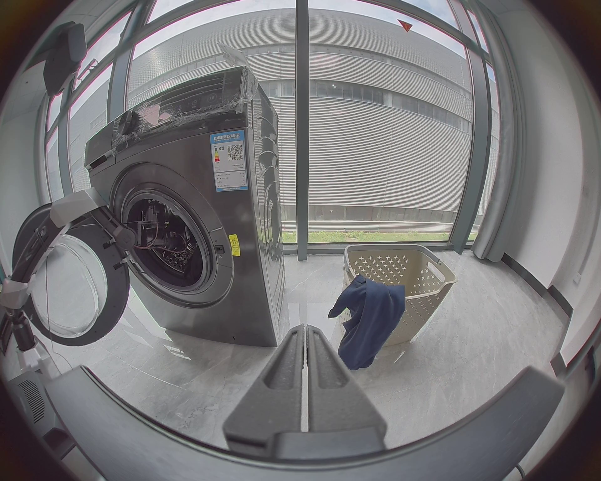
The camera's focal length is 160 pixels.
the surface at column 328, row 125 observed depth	34.7 in.
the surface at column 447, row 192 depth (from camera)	42.7 in.
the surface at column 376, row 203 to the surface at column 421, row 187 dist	16.2 in.
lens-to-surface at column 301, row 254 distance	44.9 in.
